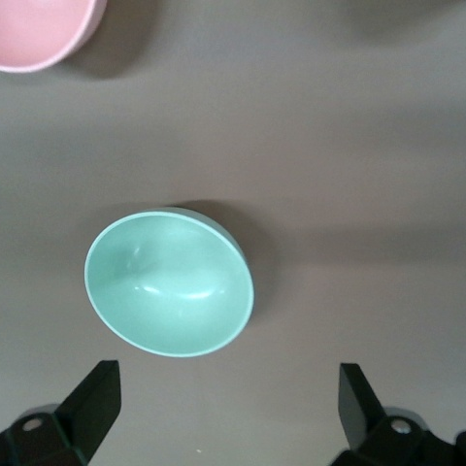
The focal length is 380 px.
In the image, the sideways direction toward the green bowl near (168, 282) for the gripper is left.
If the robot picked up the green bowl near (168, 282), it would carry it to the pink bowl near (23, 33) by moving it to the left in the frame.
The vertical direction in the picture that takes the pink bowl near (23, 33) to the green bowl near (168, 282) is down.
